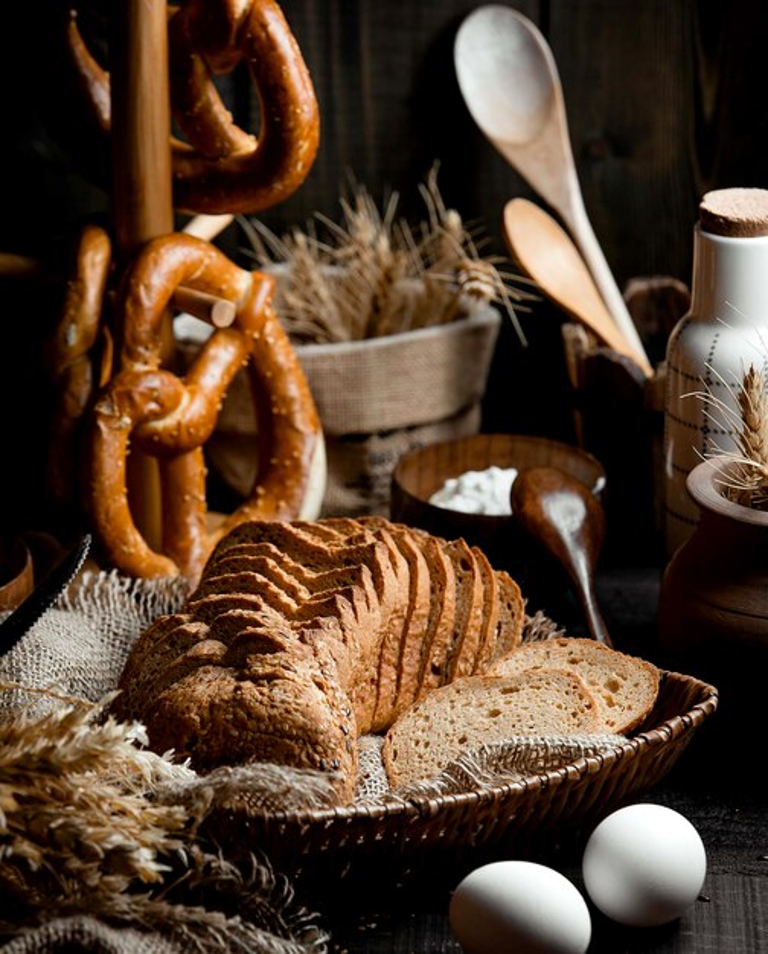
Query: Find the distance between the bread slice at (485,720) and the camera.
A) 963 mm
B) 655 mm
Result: A
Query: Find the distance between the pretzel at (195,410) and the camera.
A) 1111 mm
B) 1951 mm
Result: A
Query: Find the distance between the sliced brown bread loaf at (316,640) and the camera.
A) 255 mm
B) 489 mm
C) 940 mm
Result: C
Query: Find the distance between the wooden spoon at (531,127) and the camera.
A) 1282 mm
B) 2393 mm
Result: A
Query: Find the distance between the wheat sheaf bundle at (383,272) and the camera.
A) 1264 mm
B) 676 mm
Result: A
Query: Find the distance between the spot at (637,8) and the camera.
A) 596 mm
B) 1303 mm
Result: B
